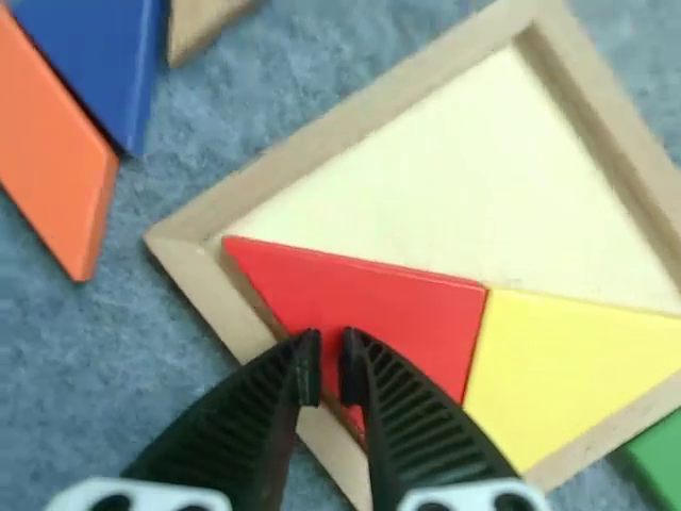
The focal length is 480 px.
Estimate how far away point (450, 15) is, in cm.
11.6
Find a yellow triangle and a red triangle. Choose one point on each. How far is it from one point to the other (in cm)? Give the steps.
Yellow triangle: pixel (563, 362), depth ~ 12.1 cm
Red triangle: pixel (372, 308), depth ~ 11.8 cm
Offset in the image plane ~ 5.0 cm
Depth offset = 12.1 - 11.8 = 0.3 cm
Total distance = sqrt(offset in the image plane**2 + depth offset**2) = sqrt(5.0**2 + 0.3**2) = 5.0 cm
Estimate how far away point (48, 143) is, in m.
0.107
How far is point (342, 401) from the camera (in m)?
0.111
